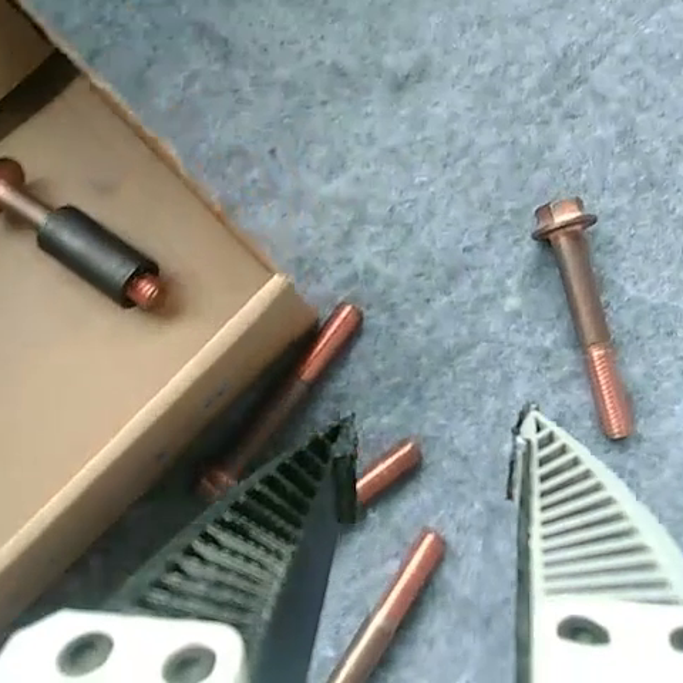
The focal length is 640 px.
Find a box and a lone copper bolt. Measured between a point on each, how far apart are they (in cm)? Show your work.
Box: pixel (29, 427), depth ≈ 20.8 cm
Lone copper bolt: pixel (586, 315), depth ≈ 19.9 cm
Gap across the image ≈ 18.1 cm
Depth gap = 20.8 − 19.9 = 0.9 cm
Total distance = √(gap across the image² + depth gap²) = √(18.1² + 0.9²) = 18.1 cm
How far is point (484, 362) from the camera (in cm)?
20.6
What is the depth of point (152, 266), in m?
0.20
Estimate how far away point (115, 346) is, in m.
0.21
